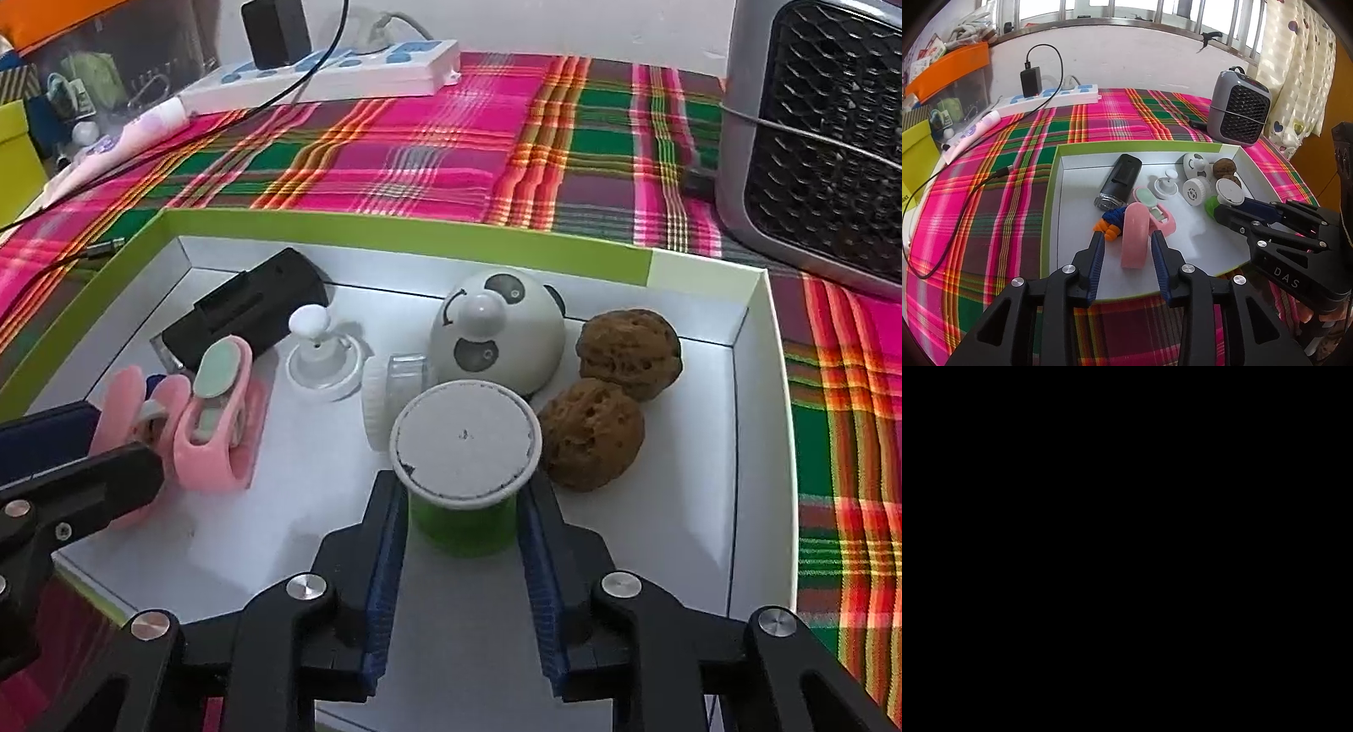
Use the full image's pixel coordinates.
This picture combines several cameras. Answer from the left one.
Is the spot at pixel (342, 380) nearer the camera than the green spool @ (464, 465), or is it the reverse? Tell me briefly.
That's the green spool @ (464, 465).

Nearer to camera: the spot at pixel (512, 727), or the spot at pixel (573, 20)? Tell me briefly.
That would be the spot at pixel (512, 727).

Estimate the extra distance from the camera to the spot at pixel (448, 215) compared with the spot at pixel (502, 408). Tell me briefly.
Roughly 4.4 in.

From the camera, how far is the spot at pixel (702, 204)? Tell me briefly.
Its depth is about 8.7 in.

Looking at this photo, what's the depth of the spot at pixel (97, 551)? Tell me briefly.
I'd estimate 5.2 in.

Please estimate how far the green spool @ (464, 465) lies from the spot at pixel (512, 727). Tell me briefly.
Just about 2.5 in.

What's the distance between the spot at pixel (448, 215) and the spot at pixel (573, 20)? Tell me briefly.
About 13.3 in.

